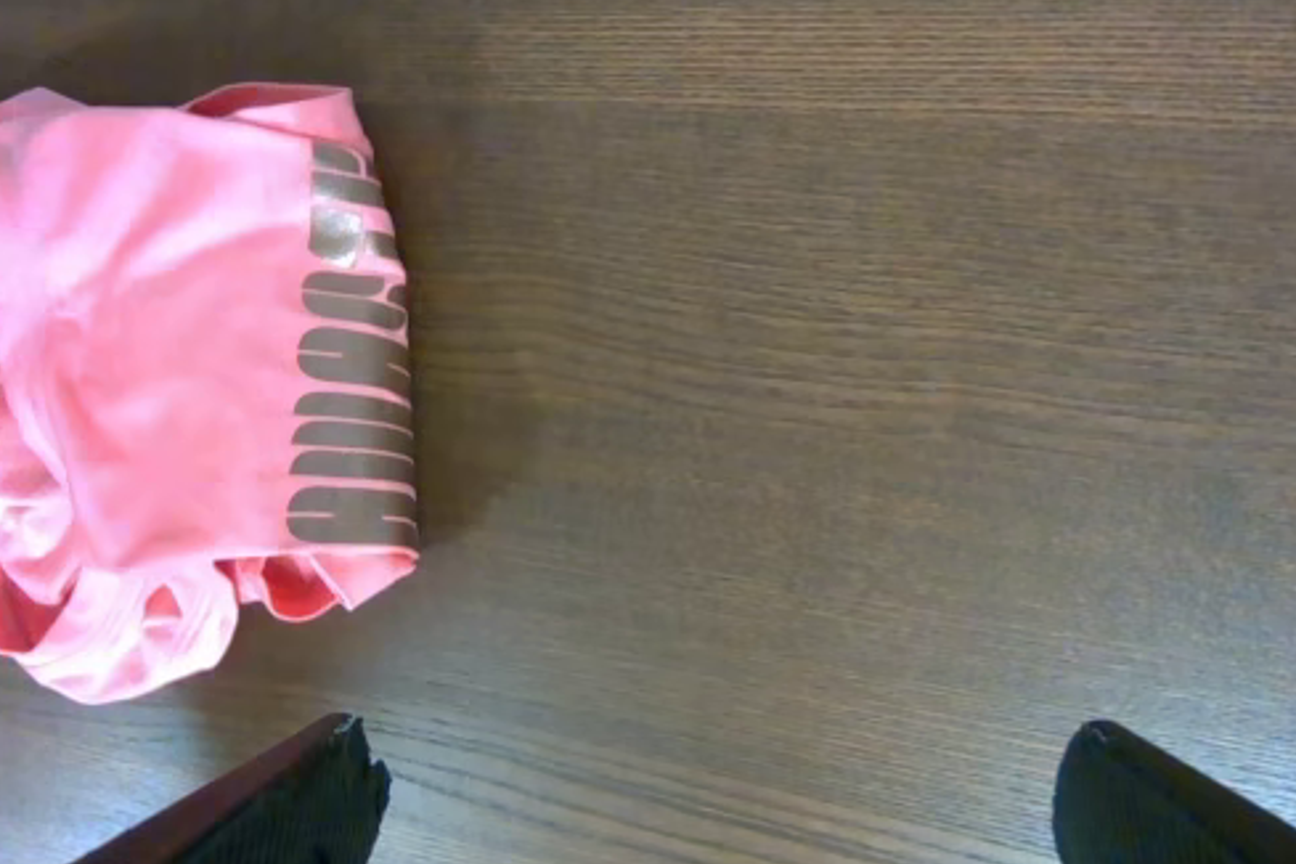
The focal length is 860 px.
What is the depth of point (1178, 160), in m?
0.266
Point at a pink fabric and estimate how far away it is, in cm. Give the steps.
Position in the image: (144, 276)
Edge pixels: (130, 110), (158, 684)
Span in the image = √((158 - 130)² + (684 - 110)²) = 575 px
Physical span ≈ 20.5 cm
Distance from the camera = focal length · physical span / span in the image = 860 · 20.5 / 575 = 30.7 cm
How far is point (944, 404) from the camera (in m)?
0.287
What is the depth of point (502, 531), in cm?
32.6
